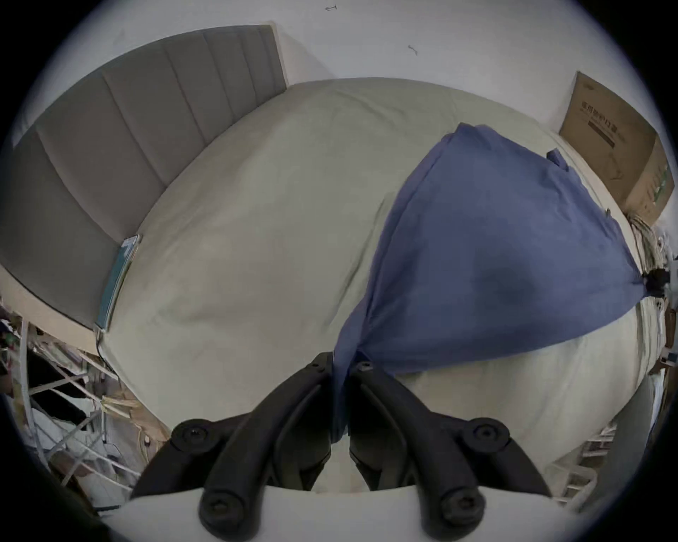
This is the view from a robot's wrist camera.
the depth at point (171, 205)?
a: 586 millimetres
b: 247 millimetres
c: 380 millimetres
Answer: b
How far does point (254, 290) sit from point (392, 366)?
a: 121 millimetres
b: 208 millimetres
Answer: a
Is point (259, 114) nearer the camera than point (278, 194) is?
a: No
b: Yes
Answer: a
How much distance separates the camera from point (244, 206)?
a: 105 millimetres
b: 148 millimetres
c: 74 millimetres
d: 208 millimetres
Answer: d
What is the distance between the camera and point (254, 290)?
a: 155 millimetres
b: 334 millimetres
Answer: a
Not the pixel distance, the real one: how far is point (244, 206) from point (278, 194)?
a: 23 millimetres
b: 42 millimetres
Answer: b
